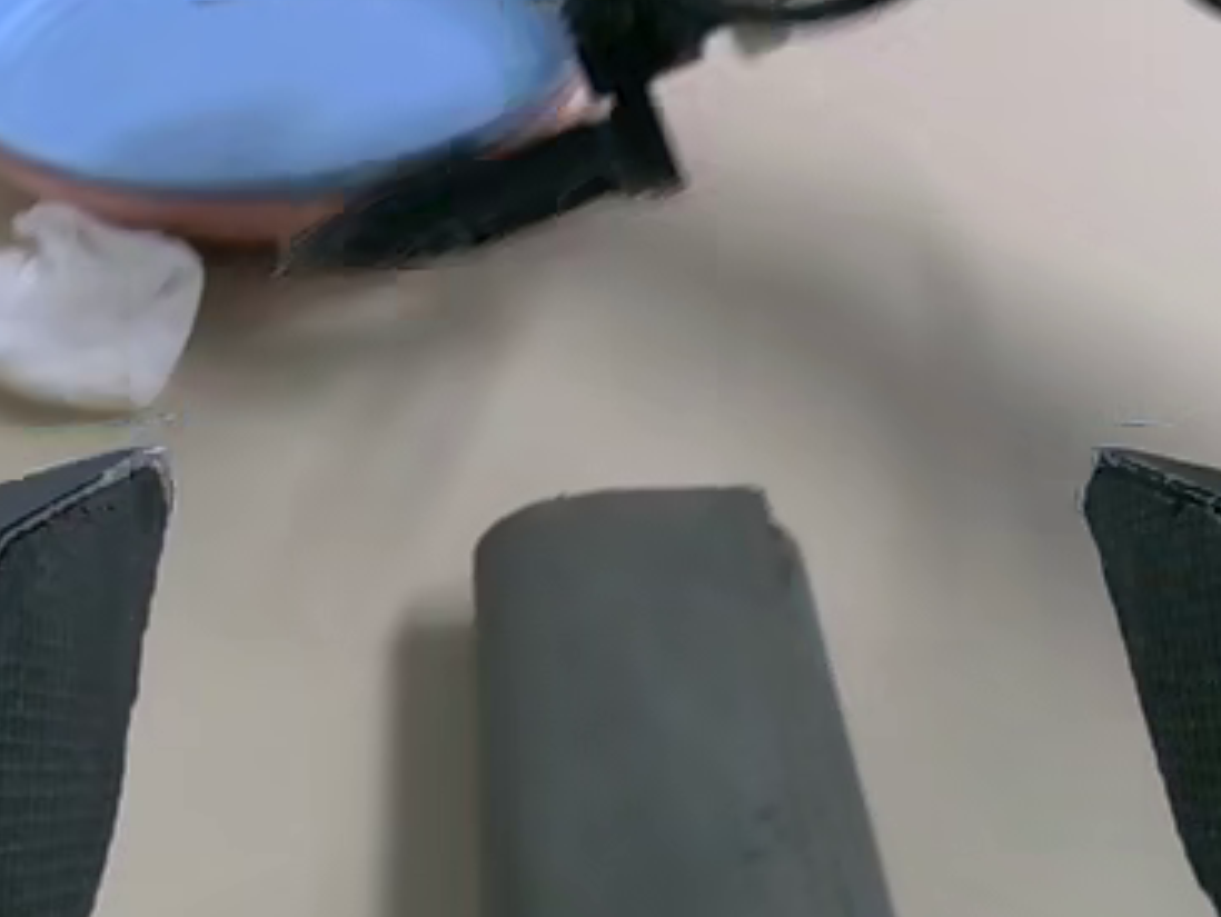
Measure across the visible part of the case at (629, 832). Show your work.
Actual span ≈ 5.7 cm
Edge pixels: (481, 834), (871, 829)
Span in the image = √((871 − 481)² + (834 − 829)²) = 390 px
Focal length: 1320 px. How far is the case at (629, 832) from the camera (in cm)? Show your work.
Depth = focal length × actual span / span in the image = 1320 × 5.7 / 390 = 19.3 cm
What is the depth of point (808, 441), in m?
0.296
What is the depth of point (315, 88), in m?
0.398
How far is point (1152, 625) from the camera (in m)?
0.092
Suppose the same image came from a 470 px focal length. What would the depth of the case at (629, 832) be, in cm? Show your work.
Depth = focal length × actual span / span in the image = 470 × 5.7 / 390 = 6.9 cm
